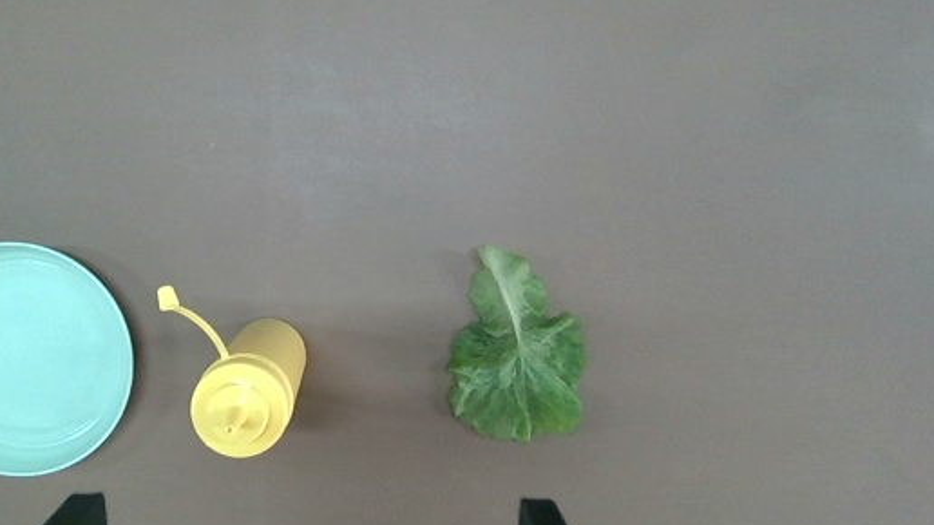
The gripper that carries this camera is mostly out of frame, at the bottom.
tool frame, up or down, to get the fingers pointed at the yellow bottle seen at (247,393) Go down.
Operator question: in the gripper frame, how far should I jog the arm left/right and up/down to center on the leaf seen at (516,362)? Shift 14.0 cm to the right and 7.2 cm down.
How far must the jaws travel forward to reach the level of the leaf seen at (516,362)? About 41.2 cm along the axis.
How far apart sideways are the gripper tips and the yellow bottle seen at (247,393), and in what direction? Around 6.0 cm to the left.
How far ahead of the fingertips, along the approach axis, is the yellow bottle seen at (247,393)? Roughly 26.5 cm.
